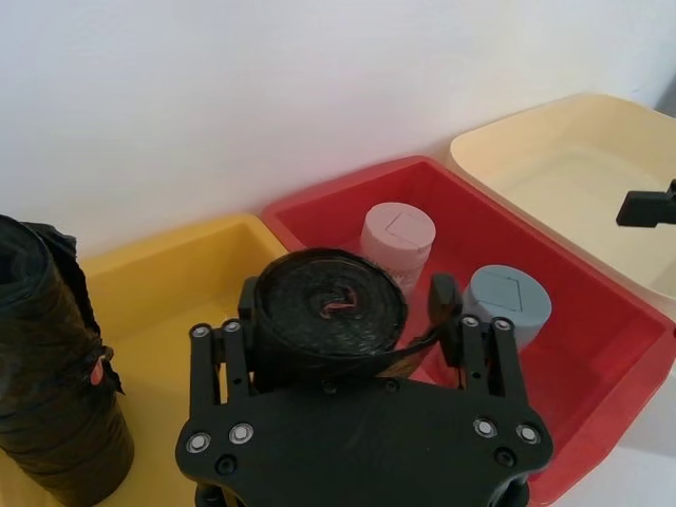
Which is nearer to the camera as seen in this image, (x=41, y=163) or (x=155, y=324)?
(x=41, y=163)

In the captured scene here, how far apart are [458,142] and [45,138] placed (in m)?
0.355

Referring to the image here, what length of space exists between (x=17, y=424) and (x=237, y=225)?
0.177m

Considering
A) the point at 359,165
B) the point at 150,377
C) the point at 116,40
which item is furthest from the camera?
the point at 359,165

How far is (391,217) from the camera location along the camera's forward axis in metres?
0.303

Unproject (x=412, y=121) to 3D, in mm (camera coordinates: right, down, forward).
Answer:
(68, -119, 372)

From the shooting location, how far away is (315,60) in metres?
0.269

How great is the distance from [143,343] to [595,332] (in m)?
0.330

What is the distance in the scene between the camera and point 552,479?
0.186m

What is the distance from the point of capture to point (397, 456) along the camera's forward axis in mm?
108

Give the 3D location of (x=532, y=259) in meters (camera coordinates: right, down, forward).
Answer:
(0.161, 0.003, 0.341)

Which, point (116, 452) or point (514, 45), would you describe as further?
point (514, 45)

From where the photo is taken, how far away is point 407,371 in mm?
143

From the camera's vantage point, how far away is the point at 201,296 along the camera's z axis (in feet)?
1.006

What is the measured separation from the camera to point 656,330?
281mm

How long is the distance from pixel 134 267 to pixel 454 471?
225 mm

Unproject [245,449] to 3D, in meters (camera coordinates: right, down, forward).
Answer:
(-0.024, 0.052, 0.110)

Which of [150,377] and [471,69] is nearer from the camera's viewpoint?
[150,377]

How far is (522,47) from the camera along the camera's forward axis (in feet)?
1.338

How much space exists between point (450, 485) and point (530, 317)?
170 millimetres

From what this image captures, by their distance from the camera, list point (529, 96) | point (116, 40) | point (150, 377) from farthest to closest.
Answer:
point (529, 96) → point (150, 377) → point (116, 40)

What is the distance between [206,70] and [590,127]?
56.7 centimetres

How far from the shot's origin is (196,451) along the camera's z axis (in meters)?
0.109
